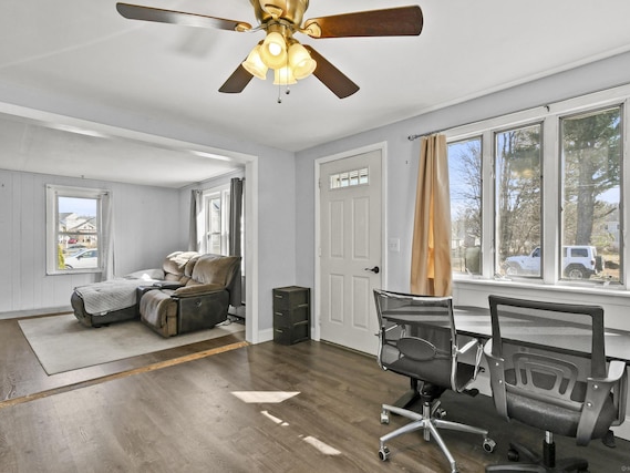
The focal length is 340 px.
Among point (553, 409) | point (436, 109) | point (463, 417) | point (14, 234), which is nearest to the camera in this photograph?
point (553, 409)

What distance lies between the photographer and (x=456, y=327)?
2191 mm

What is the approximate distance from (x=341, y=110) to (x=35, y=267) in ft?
19.5

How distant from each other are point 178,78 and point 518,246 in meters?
2.94

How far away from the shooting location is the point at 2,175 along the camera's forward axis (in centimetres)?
561

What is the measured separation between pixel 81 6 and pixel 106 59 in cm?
55

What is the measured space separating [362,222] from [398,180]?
622 millimetres

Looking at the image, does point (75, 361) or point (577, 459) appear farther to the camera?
point (75, 361)

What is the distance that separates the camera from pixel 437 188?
291cm

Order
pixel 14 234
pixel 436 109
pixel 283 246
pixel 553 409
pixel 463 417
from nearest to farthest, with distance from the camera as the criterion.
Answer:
pixel 553 409 < pixel 463 417 < pixel 436 109 < pixel 283 246 < pixel 14 234

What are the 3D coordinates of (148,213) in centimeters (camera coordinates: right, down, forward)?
(-346, -49, 718)

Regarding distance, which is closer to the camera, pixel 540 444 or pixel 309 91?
pixel 540 444

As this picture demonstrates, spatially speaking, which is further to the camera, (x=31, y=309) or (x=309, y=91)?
(x=31, y=309)

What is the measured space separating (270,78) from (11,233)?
18.7 feet

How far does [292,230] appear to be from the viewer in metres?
4.59

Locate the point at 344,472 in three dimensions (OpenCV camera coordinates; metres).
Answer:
(0.17, 1.29, 1.85)

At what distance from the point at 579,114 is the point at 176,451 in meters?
3.48

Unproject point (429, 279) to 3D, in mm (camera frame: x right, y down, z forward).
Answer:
(1023, 386, 2988)

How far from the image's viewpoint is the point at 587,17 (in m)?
1.82

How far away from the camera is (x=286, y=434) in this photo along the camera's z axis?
2220 millimetres

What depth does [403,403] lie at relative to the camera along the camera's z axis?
2.54m

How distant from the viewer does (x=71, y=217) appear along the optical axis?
6.32m

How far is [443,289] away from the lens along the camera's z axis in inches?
112
